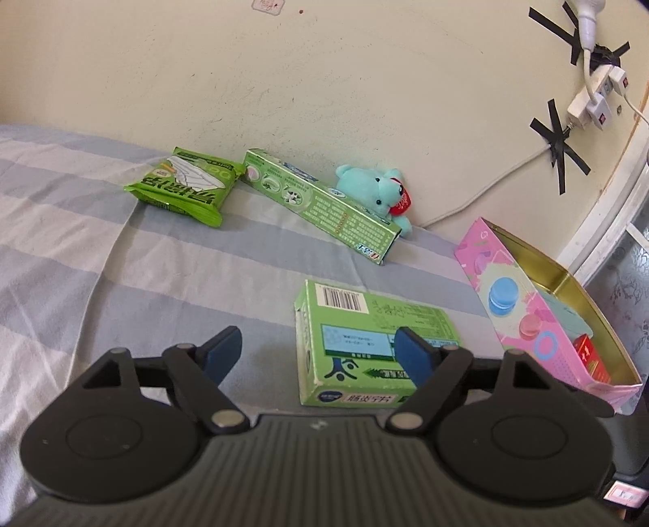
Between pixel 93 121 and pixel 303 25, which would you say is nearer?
pixel 303 25

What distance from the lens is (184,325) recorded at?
6.56 inches

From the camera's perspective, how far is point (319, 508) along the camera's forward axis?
0.04 metres

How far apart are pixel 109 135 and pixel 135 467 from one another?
0.42 m

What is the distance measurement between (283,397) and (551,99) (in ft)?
1.78

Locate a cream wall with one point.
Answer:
[324,101]

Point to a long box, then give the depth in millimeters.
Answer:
[324,203], 312 millimeters

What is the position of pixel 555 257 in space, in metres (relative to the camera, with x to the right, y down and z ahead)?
(0.570, -0.009, 0.557)

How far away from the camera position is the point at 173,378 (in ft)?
0.25

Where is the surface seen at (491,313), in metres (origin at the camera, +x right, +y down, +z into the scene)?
(0.210, 0.063, 0.317)

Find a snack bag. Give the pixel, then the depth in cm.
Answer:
(183, 187), 24.1 cm

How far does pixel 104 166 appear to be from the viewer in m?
0.26

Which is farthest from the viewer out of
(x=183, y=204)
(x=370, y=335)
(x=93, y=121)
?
(x=93, y=121)

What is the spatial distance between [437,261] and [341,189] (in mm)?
158

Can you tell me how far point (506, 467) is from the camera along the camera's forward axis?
39mm

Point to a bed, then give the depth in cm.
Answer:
[122, 260], 18.1 cm

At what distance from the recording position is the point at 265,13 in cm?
25.0

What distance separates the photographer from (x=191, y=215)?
0.25 m

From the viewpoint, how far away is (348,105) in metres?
0.33

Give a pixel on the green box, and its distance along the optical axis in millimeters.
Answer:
(365, 343), 175 millimeters

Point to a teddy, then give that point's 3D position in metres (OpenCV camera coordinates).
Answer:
[373, 191], at (0.066, -0.081, 0.341)

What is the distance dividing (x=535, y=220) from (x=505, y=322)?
0.33 meters

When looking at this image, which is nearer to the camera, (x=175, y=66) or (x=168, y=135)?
(x=175, y=66)
